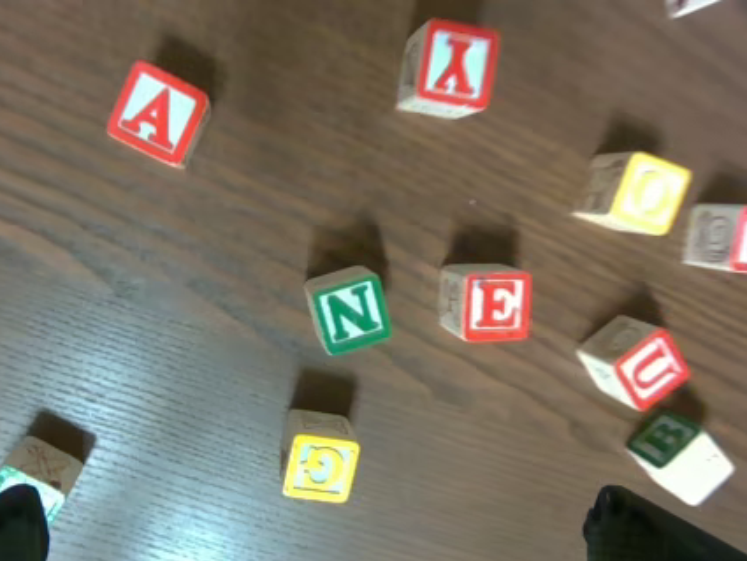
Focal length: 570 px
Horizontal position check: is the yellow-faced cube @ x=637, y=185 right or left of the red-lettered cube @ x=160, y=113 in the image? right
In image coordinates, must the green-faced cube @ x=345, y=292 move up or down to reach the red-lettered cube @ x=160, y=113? up
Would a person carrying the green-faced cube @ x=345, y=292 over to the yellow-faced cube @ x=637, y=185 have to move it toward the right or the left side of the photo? right
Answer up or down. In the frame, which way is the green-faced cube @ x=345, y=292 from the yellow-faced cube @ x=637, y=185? down
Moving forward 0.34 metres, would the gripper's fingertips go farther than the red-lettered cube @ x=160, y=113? yes
